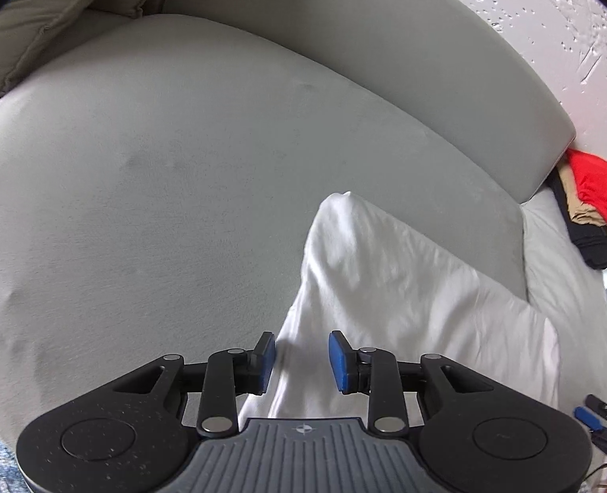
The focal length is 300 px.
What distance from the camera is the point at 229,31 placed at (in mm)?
377

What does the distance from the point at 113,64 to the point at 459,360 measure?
19.05 inches

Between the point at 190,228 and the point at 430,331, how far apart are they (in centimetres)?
20.2

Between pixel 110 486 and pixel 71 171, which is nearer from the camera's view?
pixel 110 486

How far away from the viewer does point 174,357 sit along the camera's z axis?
93 millimetres

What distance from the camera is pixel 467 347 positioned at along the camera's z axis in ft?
0.779

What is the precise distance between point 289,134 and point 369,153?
101mm

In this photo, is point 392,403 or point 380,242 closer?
point 392,403

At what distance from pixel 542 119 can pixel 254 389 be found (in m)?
0.674

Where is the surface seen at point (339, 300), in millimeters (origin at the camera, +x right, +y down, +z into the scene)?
(24, 36, 195)

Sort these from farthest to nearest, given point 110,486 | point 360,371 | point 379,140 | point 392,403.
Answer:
point 379,140 > point 360,371 > point 392,403 > point 110,486

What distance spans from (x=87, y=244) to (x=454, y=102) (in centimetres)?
56.3

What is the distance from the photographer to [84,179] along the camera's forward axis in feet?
0.568

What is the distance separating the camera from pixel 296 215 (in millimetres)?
237

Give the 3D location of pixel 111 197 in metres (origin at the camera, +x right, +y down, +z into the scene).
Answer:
(-0.135, -0.037, 0.176)

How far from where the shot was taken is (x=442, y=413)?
0.190ft

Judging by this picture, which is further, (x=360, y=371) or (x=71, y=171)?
(x=71, y=171)

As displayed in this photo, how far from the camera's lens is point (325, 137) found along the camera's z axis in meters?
0.311

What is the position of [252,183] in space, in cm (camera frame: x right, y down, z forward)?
(-4.1, -5.2, 23.6)

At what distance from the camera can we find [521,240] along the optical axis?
43.8 centimetres

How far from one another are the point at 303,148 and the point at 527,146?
494 millimetres

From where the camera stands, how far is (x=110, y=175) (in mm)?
184

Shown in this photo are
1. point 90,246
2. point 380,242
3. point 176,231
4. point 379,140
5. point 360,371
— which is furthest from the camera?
point 379,140
